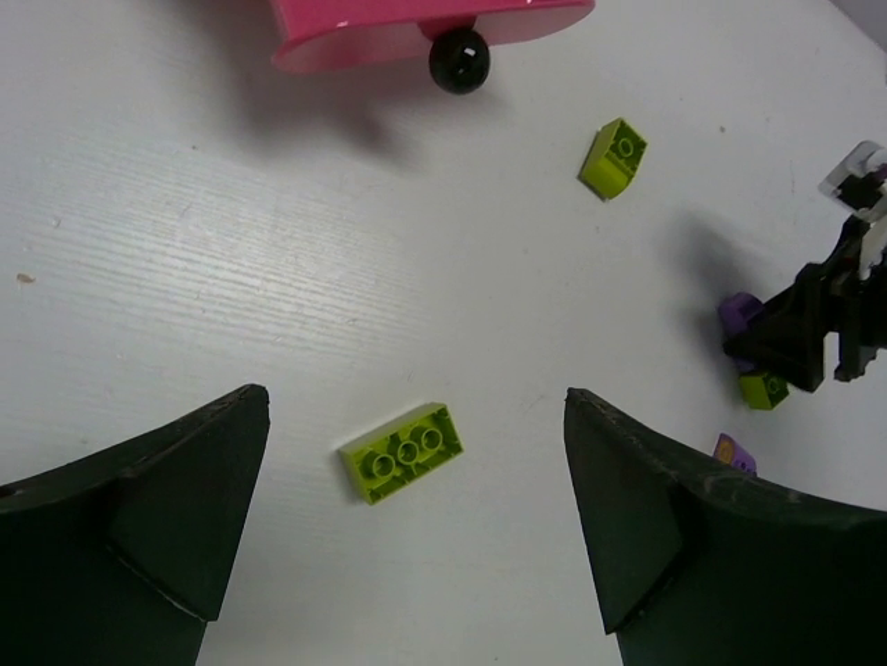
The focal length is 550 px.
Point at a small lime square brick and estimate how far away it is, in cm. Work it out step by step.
Position in the image: (765, 389)
Endpoints: (742, 390), (787, 390)
Size in the image = 787 - 742 = 45 px
Actual size ~ 3.8 cm
Depth = focal length * actual size / size in the image = 550 * 3.8 / 45 = 46.4 cm
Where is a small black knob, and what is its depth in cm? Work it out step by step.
Position in the image: (460, 52)
Endpoints: (430, 61), (489, 61)
Size in the image = 489 - 430 = 59 px
Actual size ~ 2.9 cm
Depth = focal length * actual size / size in the image = 550 * 2.9 / 59 = 27.0 cm
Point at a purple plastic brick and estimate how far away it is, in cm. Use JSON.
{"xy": [740, 308], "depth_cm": 45.5}
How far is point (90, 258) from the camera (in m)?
0.259
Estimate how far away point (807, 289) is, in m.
0.373
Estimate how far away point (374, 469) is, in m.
0.296
